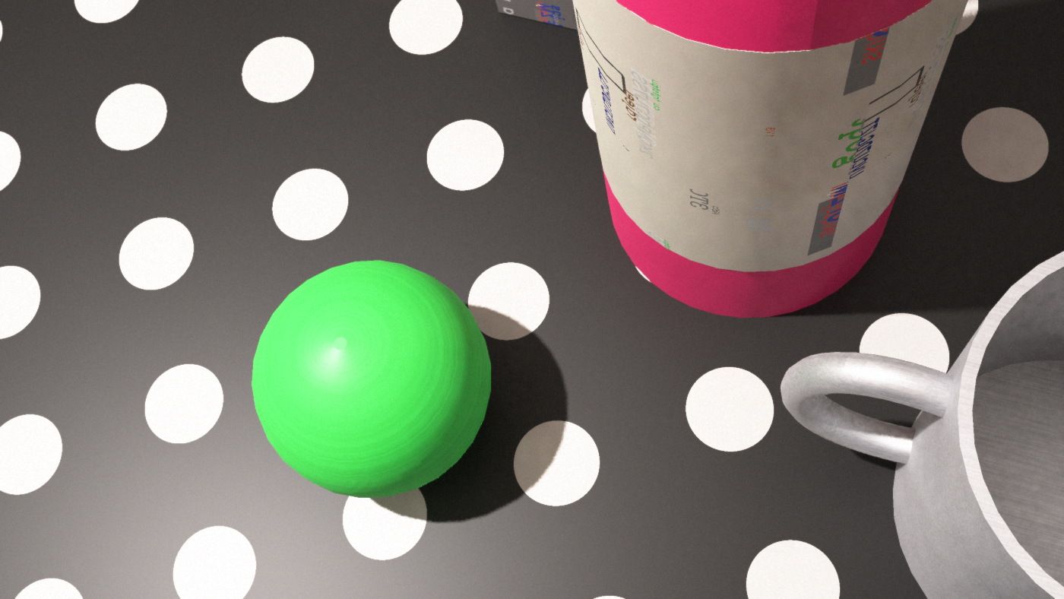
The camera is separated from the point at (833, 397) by 358 mm.
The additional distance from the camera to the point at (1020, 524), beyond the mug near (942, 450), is 60 mm.
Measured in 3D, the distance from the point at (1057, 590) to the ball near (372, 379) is 165 mm.
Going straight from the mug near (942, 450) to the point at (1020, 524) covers 78 mm.
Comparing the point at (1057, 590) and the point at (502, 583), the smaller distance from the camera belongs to the point at (1057, 590).
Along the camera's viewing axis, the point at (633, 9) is 230 mm out.
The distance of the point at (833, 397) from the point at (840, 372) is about 80 mm.
